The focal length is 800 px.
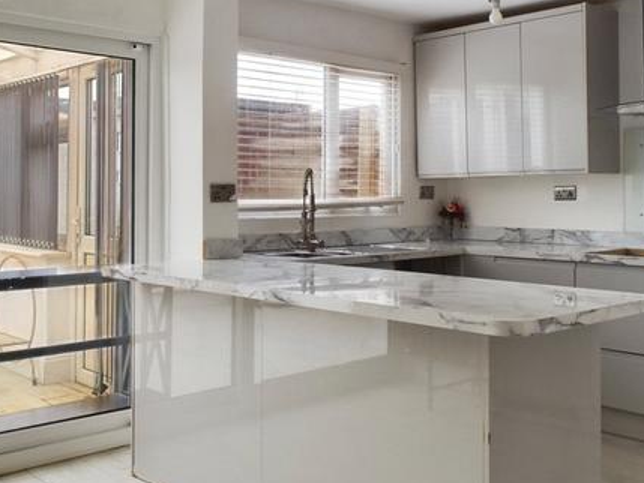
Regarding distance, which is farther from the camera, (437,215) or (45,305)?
(437,215)

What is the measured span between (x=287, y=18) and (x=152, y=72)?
3.20 ft

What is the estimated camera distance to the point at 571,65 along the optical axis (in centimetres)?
470

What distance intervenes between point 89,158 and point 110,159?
0.13 metres

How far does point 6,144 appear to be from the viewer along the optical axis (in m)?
3.87

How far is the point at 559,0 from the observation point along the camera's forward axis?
16.1 ft

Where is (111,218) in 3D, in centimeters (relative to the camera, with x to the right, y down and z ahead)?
(-113, -14, 431)

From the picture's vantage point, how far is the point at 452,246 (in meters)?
5.29

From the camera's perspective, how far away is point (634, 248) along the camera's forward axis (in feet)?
15.9

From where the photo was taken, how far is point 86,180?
418cm

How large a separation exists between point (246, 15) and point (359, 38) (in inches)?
35.7

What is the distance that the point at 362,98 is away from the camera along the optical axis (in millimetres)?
5314

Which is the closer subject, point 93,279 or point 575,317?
point 575,317

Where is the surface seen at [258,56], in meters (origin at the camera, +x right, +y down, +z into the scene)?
(-0.38, -1.12, 4.69)

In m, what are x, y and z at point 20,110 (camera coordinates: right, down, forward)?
(-1.50, -0.66, 3.93)

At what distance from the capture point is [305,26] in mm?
4893

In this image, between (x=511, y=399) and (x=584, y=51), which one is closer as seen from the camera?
(x=511, y=399)

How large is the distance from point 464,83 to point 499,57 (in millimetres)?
314

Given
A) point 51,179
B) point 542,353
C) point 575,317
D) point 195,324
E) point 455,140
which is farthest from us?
point 455,140

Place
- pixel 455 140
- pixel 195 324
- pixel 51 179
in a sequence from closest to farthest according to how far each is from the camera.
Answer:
1. pixel 195 324
2. pixel 51 179
3. pixel 455 140

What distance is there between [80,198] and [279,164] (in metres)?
1.25

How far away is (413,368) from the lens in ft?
8.26

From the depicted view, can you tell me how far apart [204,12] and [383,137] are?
1.84 metres
